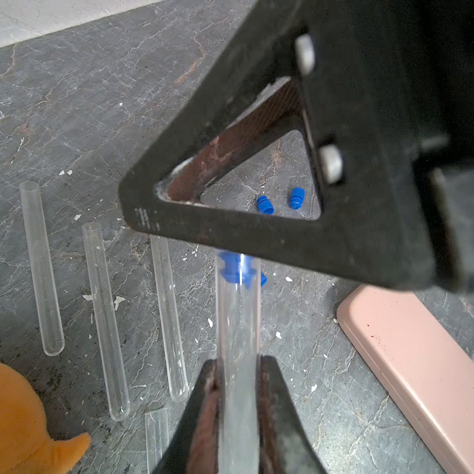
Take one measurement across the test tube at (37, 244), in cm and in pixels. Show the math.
Actual span ≈ 16.2 cm
Opposite edges: (27, 180), (55, 355)
Apparent span = √((55 - 27)² + (355 - 180)²) = 177 px
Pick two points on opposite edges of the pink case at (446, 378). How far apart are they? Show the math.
Actual span ≈ 7.2 cm
Opposite edges: (404, 415), (470, 358)
Apparent span = √((470 - 404)² + (415 - 358)²) = 87 px
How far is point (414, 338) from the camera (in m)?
0.23
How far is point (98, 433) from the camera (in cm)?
18.9
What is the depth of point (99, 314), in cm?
22.1
